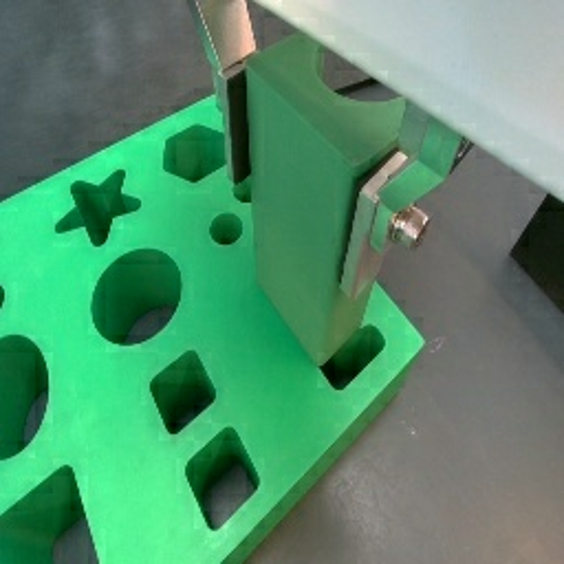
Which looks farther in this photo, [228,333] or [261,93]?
[228,333]

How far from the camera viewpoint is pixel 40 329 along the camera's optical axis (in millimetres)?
193

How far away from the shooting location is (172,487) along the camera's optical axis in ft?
0.513

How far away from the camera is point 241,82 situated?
0.136 meters

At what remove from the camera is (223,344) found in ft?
0.623

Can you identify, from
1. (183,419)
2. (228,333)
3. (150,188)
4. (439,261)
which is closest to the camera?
(228,333)

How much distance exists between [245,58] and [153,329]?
0.164m

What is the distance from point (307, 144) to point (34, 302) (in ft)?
0.588

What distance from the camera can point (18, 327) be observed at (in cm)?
19.3

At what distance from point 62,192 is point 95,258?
59 mm

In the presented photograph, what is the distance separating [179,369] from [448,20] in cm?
17.1

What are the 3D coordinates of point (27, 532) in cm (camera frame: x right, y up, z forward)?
(-12.1, -9.1, 16.7)

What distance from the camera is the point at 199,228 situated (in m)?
0.228

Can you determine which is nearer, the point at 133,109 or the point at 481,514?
the point at 481,514

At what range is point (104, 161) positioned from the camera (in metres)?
0.258

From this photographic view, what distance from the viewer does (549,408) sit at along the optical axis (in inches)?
8.90

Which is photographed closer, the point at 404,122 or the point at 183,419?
the point at 404,122

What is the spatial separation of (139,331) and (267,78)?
17.4 centimetres

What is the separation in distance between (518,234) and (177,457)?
304mm

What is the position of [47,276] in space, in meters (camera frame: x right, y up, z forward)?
(-0.140, 0.004, 0.209)

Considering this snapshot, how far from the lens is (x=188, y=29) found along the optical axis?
1.050ft

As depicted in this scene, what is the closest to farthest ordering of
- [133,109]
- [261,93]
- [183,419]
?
1. [261,93]
2. [183,419]
3. [133,109]

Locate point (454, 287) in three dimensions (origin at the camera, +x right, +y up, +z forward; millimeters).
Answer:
(141, -2, 270)
